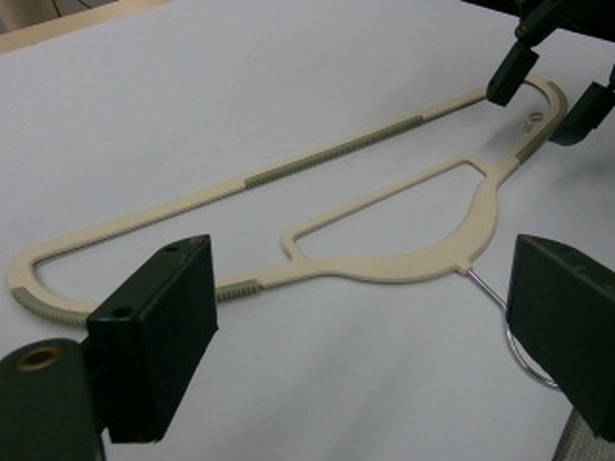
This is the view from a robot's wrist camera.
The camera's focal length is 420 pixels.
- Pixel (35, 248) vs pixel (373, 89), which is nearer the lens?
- Pixel (35, 248)
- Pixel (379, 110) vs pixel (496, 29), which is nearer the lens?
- Pixel (379, 110)
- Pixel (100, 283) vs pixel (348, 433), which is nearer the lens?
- Pixel (348, 433)
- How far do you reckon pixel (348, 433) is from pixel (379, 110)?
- Approximately 24.7 cm
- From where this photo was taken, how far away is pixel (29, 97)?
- Approximately 34.0 cm
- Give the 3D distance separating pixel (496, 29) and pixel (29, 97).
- Approximately 45.3 cm
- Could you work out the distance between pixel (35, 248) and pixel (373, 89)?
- Approximately 27.3 cm
